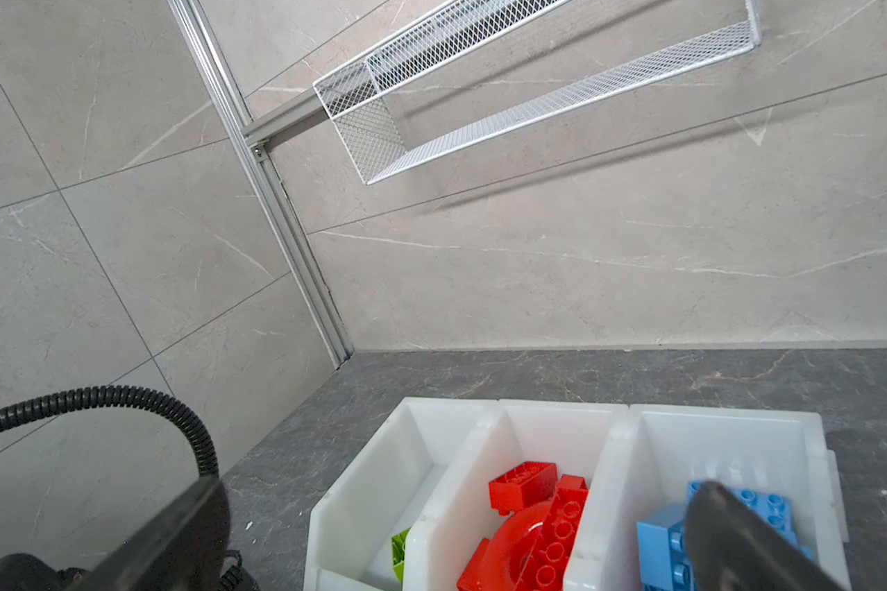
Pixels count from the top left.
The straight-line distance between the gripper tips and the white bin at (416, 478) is 43.7 centimetres.
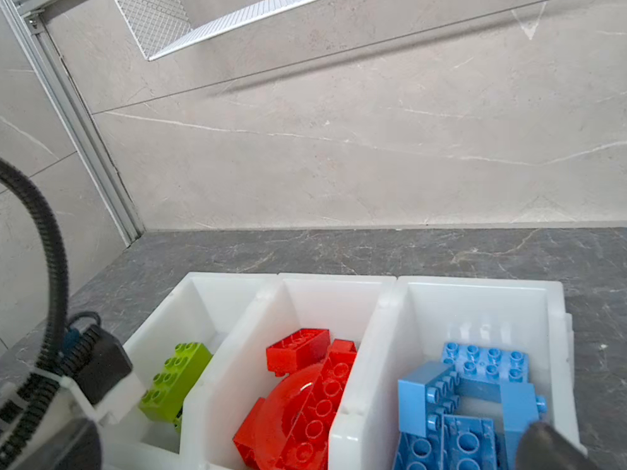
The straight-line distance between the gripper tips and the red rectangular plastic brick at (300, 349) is 27.9 centimetres.
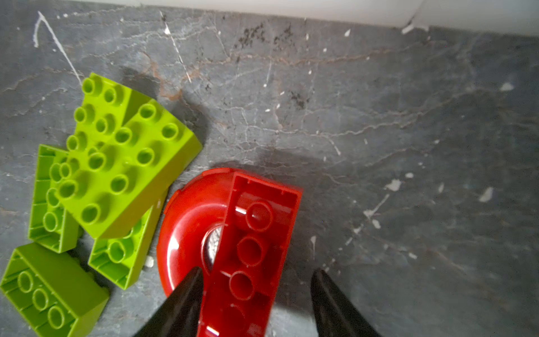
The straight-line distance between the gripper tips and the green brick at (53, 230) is 14.5 centimetres.
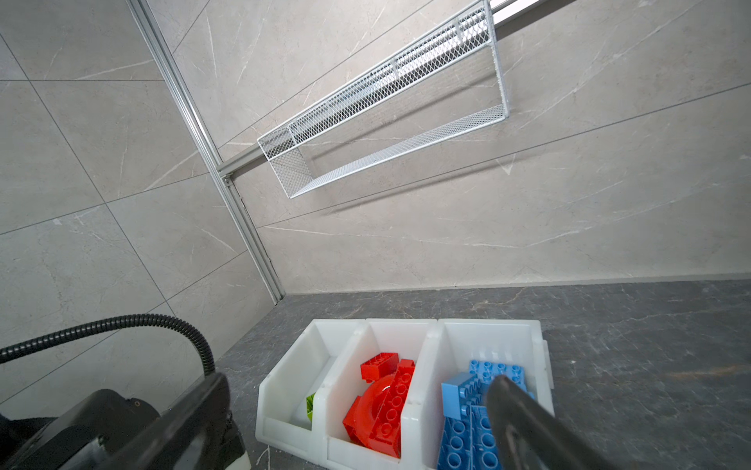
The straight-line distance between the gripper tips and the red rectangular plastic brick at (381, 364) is 31.2 centimetres.
